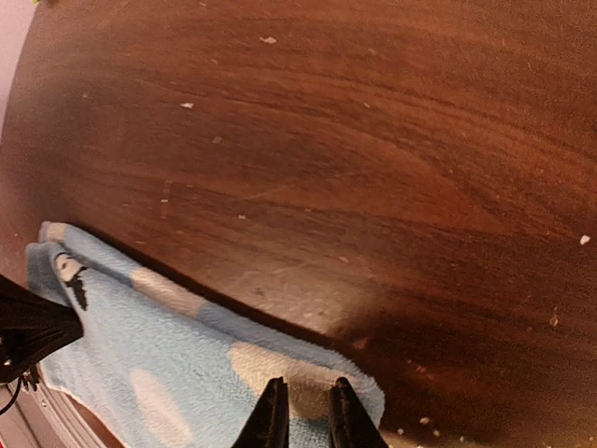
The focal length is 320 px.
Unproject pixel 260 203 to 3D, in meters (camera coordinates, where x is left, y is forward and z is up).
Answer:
(0.015, 0.114, 0.007)

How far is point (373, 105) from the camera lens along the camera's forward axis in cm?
9.5

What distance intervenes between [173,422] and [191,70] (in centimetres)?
17.0

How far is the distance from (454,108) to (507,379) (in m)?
0.086

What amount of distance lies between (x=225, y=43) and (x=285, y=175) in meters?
0.069

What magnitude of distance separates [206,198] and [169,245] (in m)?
0.032

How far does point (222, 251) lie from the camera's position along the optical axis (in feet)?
0.402

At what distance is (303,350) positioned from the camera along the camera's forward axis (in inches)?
4.12

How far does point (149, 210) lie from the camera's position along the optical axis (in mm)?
142

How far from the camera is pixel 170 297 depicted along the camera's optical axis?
5.01 inches

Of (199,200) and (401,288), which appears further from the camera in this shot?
(199,200)

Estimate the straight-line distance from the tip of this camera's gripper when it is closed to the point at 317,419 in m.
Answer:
0.015

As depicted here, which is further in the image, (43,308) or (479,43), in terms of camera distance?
(43,308)

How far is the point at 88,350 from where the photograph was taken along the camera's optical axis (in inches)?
6.37

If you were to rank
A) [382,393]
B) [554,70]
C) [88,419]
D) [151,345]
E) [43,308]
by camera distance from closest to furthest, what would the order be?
1. [554,70]
2. [382,393]
3. [151,345]
4. [43,308]
5. [88,419]

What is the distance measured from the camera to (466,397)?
83 millimetres

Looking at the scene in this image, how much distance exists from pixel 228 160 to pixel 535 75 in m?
0.114

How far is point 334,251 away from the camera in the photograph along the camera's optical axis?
102 mm

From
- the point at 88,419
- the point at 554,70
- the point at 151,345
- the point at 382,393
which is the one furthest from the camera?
the point at 88,419

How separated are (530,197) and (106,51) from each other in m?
0.248

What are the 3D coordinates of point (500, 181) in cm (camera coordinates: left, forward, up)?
(-5.7, 7.9, 1.2)

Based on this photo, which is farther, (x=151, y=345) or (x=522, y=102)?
(x=151, y=345)

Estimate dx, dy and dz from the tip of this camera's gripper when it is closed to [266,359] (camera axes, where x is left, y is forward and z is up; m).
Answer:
(0.014, 0.008, 0.008)

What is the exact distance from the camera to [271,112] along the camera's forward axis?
0.111m

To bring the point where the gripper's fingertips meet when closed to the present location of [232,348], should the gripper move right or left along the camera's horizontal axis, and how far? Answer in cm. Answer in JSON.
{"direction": "left", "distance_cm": 2.7}

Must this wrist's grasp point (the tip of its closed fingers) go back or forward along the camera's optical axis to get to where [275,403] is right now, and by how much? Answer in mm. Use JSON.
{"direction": "back", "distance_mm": 18}

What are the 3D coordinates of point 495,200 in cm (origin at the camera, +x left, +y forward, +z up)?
(-5.6, 8.0, 0.6)
